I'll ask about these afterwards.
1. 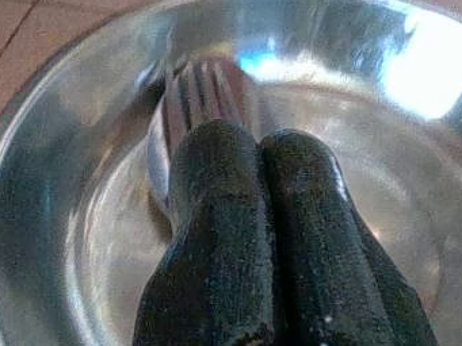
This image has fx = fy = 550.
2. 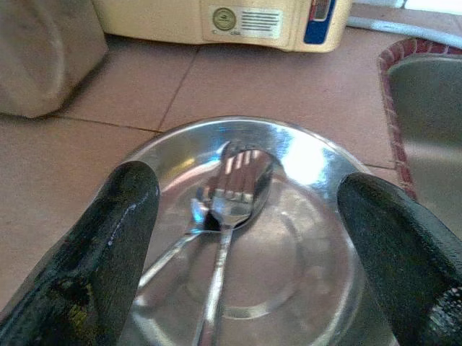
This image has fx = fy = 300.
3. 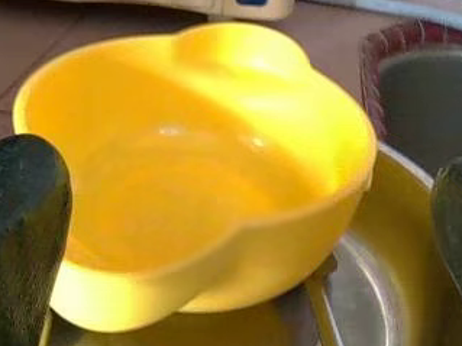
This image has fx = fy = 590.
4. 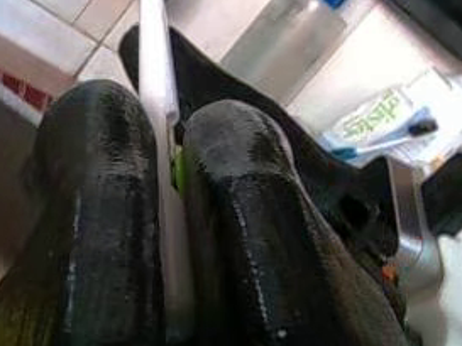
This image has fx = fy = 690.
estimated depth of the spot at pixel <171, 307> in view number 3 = 13.8 cm
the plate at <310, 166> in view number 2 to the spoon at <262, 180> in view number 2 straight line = 3.4 cm
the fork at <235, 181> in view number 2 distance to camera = 18.4 cm
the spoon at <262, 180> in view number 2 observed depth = 18.9 cm
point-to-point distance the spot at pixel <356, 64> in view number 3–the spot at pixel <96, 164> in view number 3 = 20.8 cm
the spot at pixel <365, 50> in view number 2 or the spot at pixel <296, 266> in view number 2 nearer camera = the spot at pixel <296, 266> in view number 2
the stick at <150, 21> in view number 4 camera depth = 15.2 cm
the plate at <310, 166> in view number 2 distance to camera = 19.5 cm
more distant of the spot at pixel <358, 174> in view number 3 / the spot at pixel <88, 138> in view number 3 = the spot at pixel <88, 138> in view number 3
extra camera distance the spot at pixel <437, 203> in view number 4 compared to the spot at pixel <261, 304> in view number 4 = 16.9 cm
